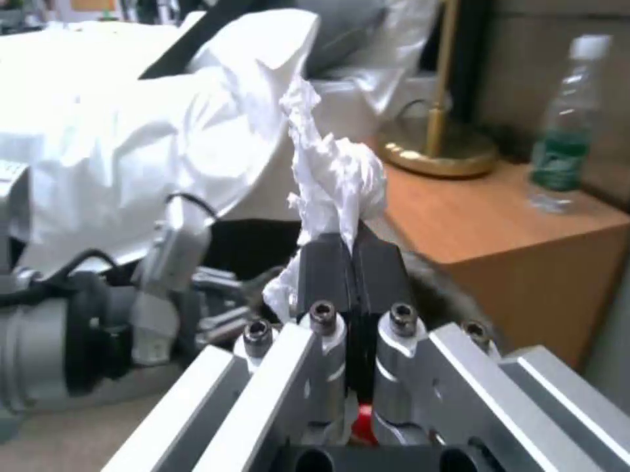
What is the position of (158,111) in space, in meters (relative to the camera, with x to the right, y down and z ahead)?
(-0.258, -0.153, 0.524)

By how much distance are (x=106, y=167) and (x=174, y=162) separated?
104 mm

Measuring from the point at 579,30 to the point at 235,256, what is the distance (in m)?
0.667

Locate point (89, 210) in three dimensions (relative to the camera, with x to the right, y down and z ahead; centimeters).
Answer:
(-36.5, -3.1, 51.3)

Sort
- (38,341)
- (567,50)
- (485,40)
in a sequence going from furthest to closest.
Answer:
(485,40)
(567,50)
(38,341)

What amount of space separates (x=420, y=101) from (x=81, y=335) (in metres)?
0.643

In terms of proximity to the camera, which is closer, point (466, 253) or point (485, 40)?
point (466, 253)

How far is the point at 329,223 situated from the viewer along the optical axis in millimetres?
141

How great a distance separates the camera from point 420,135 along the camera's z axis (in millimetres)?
596

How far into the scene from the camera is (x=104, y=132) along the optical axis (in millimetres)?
506

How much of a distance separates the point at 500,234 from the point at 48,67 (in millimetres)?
793

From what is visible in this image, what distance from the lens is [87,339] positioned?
215mm

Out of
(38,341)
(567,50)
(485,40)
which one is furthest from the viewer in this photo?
(485,40)

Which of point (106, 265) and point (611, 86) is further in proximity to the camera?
point (106, 265)

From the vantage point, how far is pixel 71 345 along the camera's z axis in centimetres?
21.0

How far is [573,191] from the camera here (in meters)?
0.435

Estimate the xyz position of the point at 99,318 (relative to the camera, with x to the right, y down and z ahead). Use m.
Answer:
(-0.149, 0.043, 0.219)

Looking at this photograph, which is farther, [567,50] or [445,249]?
[567,50]

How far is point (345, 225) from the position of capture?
0.445ft

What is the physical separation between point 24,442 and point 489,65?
1133 millimetres

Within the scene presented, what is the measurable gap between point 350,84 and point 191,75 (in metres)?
0.287

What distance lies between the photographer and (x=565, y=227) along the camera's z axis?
0.416 m

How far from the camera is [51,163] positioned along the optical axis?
0.491 m
